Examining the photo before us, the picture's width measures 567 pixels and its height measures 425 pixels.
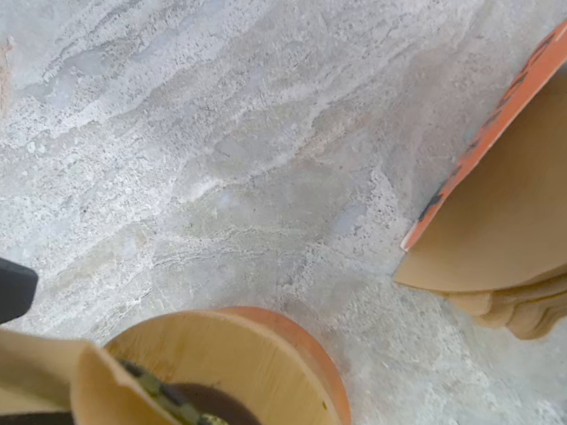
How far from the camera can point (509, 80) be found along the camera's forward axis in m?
0.24

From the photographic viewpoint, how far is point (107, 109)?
10.88 inches

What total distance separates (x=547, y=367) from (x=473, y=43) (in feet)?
0.49

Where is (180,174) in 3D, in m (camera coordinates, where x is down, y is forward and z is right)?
(-0.019, 0.263, -0.058)

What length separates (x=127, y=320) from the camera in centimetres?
25.9

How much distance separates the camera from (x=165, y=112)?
0.27 m

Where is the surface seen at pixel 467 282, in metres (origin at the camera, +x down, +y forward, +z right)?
(0.028, 0.198, 0.076)

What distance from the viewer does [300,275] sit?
0.24 metres

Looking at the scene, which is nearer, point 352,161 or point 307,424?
point 307,424

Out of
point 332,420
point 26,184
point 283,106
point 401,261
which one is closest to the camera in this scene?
point 332,420

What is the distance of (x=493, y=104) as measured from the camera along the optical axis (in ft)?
0.78

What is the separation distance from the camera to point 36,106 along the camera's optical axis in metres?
0.28

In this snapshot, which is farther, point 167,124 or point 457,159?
point 167,124

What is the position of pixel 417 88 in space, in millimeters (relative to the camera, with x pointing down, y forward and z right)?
(-58, 245, 67)

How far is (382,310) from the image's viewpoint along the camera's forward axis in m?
0.23

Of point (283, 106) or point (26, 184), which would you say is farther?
point (26, 184)

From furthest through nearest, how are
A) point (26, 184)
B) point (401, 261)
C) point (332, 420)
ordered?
point (26, 184)
point (401, 261)
point (332, 420)

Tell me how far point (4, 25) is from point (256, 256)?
214mm

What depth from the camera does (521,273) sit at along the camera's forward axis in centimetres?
18.0

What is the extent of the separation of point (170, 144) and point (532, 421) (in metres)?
0.23

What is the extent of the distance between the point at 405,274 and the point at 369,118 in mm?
77

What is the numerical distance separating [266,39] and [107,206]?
0.412 ft

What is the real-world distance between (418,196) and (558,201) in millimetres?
69
